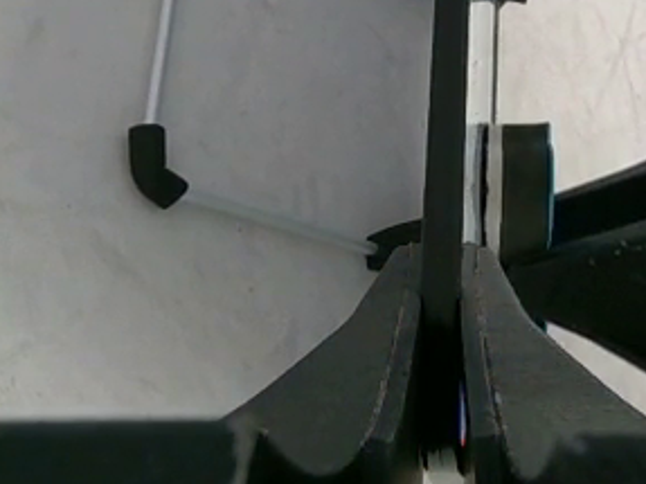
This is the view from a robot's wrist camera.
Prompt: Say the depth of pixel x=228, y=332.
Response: It's 278 millimeters away.

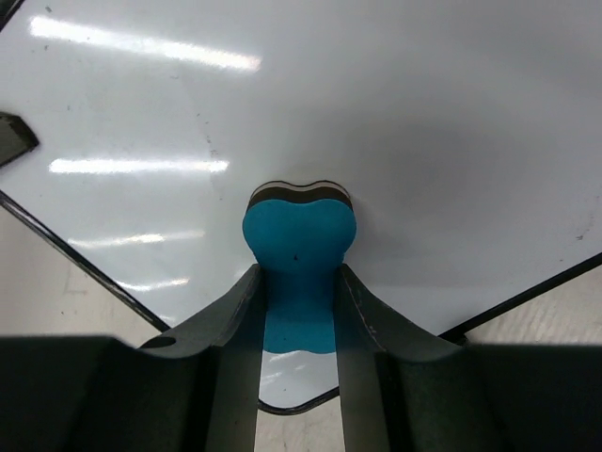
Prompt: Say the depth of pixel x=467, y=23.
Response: It's 114 millimeters away.

